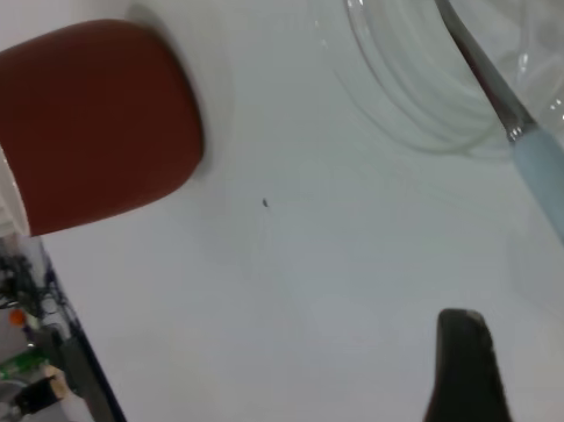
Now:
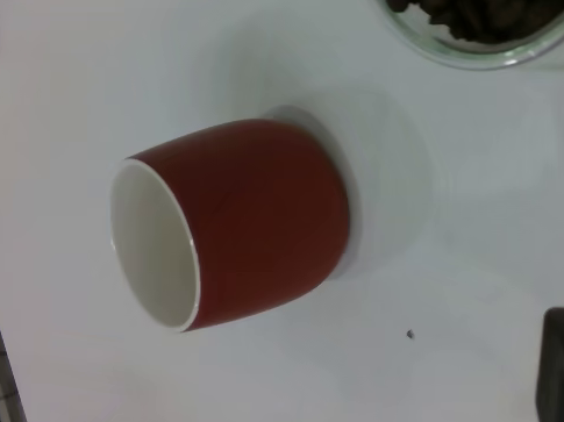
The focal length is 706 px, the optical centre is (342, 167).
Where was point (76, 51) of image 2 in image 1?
[26, 32]
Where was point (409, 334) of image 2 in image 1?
[268, 204]
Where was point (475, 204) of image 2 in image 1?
[255, 38]
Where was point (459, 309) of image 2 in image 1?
[284, 158]
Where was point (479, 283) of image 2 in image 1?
[285, 122]
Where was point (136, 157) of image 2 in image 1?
out of view
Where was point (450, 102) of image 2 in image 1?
out of view
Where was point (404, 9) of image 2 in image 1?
out of view
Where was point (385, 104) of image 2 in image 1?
out of view
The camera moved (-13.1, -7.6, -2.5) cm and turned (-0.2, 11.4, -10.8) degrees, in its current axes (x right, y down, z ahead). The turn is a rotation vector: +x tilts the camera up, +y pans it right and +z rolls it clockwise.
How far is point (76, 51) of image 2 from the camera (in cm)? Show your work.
Match in image 1: (26, 32)
Lens distortion: small
With the camera's turn undone = (26, 32) rotated by (0.2, -11.4, 10.8) degrees = (-124, -64)
Shift in x = -124 - 76 = -200 px
Pixels from centre = -124 - 342 = -466 px
Depth = (focal length * move right - pixels from centre * move ahead) / shift = (706 * (-13.1) - (-466) * (-2.5)) / (-200) = (-9248.6 - 1165) / (-200) = -10413.6 / (-200) = 52.1 cm
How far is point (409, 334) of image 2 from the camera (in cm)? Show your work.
Match in image 1: (268, 204)
Lens distortion: small
With the camera's turn undone = (268, 204) rotated by (0.2, -11.4, 10.8) degrees = (116, 174)
Shift in x = 116 - 409 = -293 px
Pixels from centre = 116 - 342 = -226 px
Depth = (focal length * move right - pixels from centre * move ahead) / shift = (706 * (-13.1) - (-226) * (-2.5)) / (-293) = (-9248.6 - 565) / (-293) = -9813.6 / (-293) = 33.5 cm
